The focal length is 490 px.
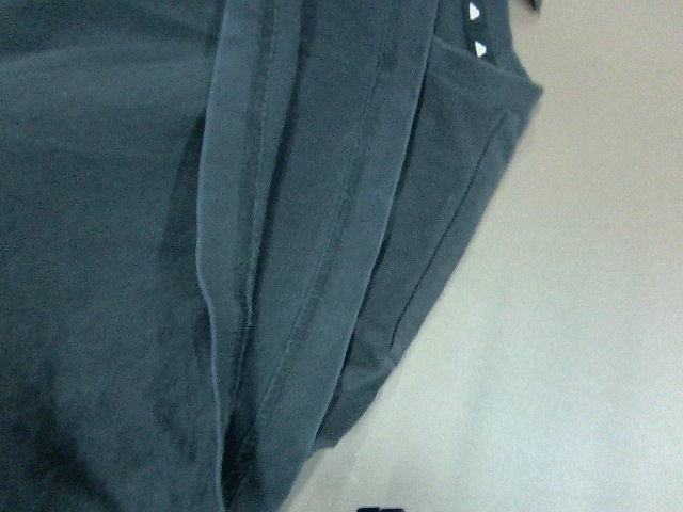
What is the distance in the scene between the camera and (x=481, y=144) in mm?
222

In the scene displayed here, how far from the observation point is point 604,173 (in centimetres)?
24.4

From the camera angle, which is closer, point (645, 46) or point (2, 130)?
point (2, 130)

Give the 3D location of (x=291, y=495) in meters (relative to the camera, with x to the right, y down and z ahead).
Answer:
(-0.019, 0.089, 0.182)

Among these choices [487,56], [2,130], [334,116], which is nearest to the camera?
[2,130]

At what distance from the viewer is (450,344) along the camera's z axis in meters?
0.207

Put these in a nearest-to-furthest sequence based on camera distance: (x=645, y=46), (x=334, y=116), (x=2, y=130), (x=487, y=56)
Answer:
1. (x=2, y=130)
2. (x=334, y=116)
3. (x=487, y=56)
4. (x=645, y=46)

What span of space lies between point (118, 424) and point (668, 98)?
0.301m

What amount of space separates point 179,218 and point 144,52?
6.5cm

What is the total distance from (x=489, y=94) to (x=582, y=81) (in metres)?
0.062

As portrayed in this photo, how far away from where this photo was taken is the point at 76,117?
0.175 metres

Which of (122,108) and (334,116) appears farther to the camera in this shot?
(334,116)

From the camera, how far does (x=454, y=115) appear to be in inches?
8.69

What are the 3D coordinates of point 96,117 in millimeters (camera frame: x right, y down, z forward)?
(-88, -49, 177)

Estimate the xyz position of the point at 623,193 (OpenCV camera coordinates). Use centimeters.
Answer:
(14.0, -3.0, 24.5)

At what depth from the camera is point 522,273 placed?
222mm

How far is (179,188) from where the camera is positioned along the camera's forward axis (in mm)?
181

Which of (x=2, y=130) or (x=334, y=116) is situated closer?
(x=2, y=130)

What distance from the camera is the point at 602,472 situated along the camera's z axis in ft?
0.712

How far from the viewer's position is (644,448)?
0.735 feet

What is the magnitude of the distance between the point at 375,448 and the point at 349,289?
0.206 feet

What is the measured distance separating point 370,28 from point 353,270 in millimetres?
106

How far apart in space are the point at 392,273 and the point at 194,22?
0.414 feet
